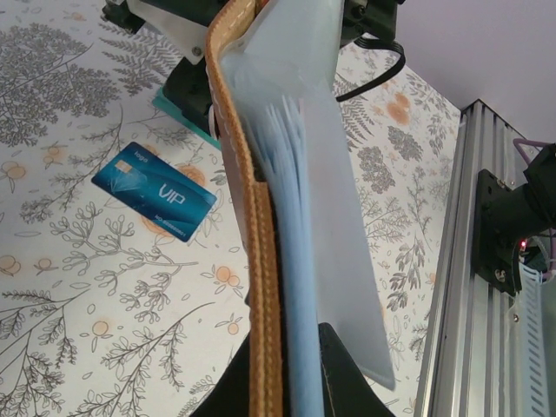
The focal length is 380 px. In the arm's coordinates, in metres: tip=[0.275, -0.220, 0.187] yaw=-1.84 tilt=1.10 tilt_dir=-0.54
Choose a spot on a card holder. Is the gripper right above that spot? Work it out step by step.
Card holder: pixel (265, 174)
Spot straight below the gripper: (157, 410)
Offset right in the image ≈ -0.022 m (as if seen from straight overhead; perspective puts the point's pixel right of the landing spot)
Offset up in the image ≈ 0.026 m
Image right, in the arm's axes = (cos(yaw), sin(yaw)) = (cos(-1.84), sin(-1.84)) = (-0.266, -0.964)
Image up, in the arm's axes = (-sin(yaw), cos(yaw)) = (0.964, -0.266)
Move = offset right * image right + offset up * image up = -0.022 * (-0.266, -0.964) + 0.026 * (0.964, -0.266) = (0.031, 0.014) m
Target = tip + move = (0.275, -0.220) + (0.031, 0.014) = (0.306, -0.206) m
Length of the move = sqrt(0.031^2 + 0.014^2) = 0.034 m
Lined up (within 0.02 m)? 0.034 >= 0.02, so no
